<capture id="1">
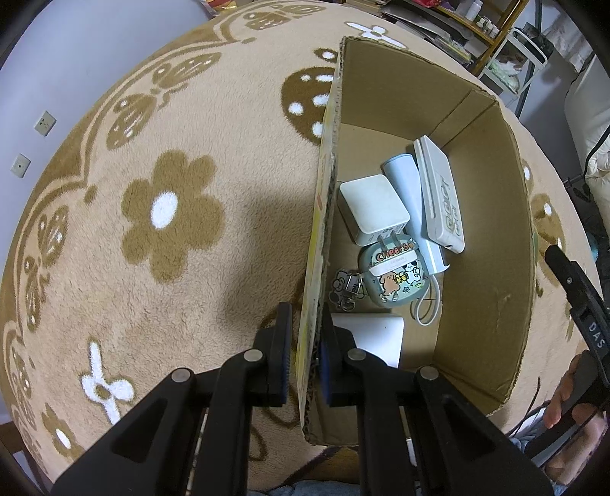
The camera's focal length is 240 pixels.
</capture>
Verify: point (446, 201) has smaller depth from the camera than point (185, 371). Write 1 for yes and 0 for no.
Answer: 0
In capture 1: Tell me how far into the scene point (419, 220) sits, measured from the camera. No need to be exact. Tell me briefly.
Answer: Estimated at 178 mm.
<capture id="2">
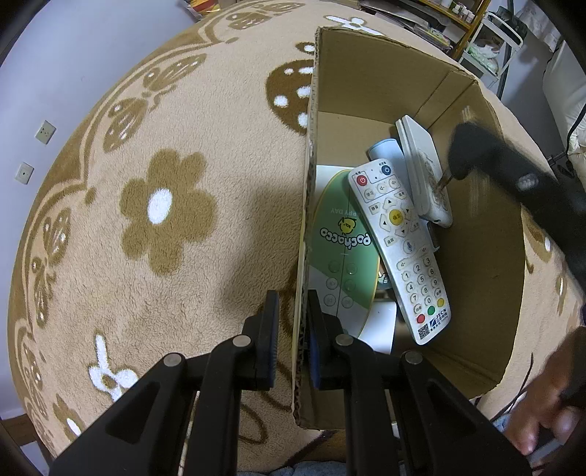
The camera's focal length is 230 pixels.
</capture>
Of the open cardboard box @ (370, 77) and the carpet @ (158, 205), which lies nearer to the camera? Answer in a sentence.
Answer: The open cardboard box is the nearer one.
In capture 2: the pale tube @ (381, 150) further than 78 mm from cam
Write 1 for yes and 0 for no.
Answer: 1
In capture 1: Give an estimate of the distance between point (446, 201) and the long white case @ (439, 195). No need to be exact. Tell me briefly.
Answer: 12 mm
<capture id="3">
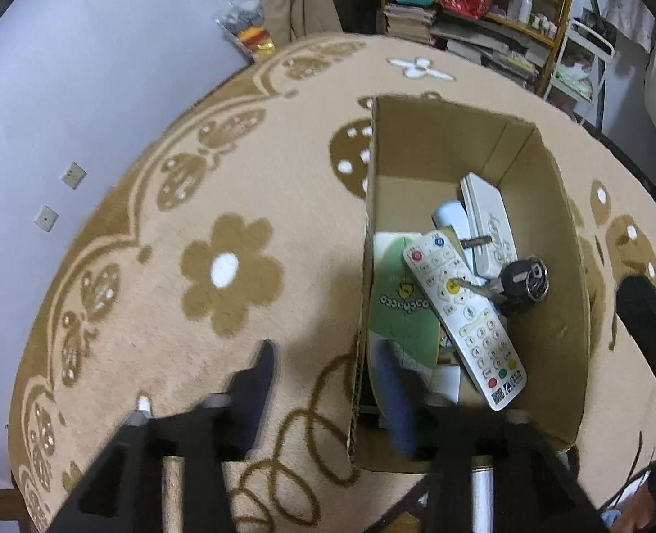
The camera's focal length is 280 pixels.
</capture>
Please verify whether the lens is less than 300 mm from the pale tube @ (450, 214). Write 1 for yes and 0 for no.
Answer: 1
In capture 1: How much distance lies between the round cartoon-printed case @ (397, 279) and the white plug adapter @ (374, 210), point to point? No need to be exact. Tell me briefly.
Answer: Looks like 56 mm.
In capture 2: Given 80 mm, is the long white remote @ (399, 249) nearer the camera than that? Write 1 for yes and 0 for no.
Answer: 0
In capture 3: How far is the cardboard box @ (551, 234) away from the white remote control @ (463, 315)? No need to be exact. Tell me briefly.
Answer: Roughly 94 mm.
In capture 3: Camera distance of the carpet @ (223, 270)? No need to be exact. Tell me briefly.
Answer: About 258 mm.
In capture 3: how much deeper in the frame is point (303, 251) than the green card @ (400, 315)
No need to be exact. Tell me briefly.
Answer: Roughly 57 mm.
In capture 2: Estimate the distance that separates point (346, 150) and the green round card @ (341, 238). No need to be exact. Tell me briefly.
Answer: Looks like 94 mm.
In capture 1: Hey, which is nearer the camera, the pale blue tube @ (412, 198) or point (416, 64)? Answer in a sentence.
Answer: That would be point (416, 64).
